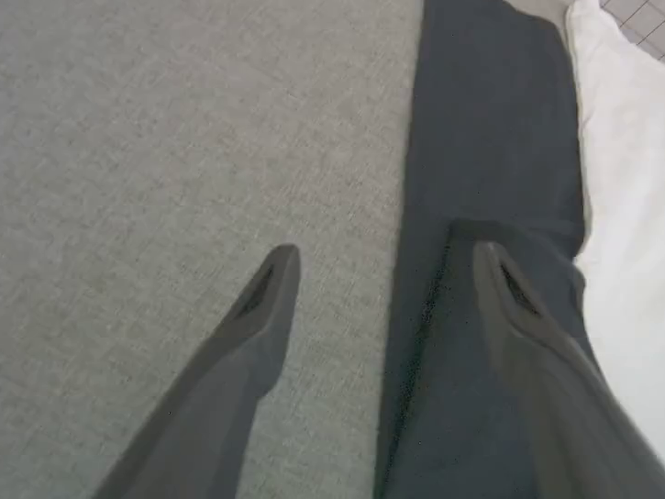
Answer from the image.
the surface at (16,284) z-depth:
15.8 centimeters
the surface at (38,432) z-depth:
14.2 centimeters
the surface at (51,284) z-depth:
16.1 centimeters
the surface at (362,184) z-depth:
21.4 centimeters
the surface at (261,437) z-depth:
16.0 centimeters
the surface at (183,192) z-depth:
19.0 centimeters
